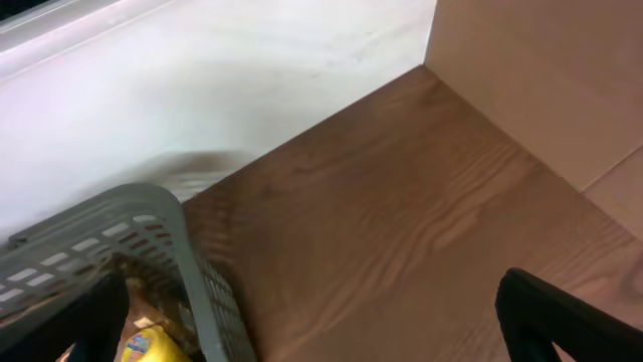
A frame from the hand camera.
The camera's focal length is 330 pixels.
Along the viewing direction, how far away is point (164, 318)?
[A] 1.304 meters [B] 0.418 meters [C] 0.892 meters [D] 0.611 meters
B
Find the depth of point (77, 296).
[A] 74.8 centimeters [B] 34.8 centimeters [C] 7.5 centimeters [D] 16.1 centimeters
C
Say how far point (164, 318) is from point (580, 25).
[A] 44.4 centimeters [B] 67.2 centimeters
B
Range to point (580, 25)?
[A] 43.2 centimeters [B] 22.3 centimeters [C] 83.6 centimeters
A
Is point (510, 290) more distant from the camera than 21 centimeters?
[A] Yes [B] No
B
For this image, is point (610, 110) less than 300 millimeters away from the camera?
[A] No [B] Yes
A
